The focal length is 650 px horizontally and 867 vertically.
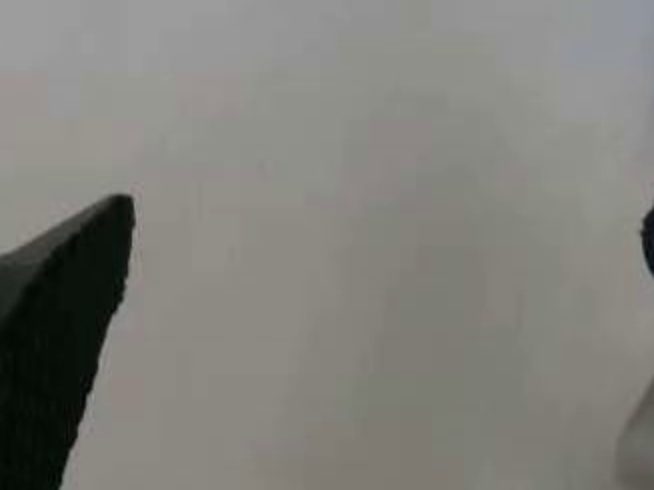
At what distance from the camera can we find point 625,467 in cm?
46.3

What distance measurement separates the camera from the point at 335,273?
493 mm

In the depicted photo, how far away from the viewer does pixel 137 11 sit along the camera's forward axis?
1.522 ft

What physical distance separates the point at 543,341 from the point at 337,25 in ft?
0.768

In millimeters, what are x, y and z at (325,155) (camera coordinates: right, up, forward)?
(-1, 50, 475)

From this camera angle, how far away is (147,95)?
0.476 m

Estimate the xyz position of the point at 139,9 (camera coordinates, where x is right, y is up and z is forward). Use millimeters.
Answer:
(-135, 127, 463)

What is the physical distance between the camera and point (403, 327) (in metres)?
0.497

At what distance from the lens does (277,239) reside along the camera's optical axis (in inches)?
19.35

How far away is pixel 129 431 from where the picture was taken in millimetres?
538

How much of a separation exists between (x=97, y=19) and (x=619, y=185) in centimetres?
38.7

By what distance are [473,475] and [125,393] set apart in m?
0.284

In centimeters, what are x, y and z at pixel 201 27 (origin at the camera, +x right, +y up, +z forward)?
(-9.0, 11.7, 46.3)

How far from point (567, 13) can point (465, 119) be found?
8.7 cm

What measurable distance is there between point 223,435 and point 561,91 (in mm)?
326

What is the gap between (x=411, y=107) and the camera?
18.18 inches

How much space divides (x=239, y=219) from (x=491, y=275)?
191 mm

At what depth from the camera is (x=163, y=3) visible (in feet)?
1.514
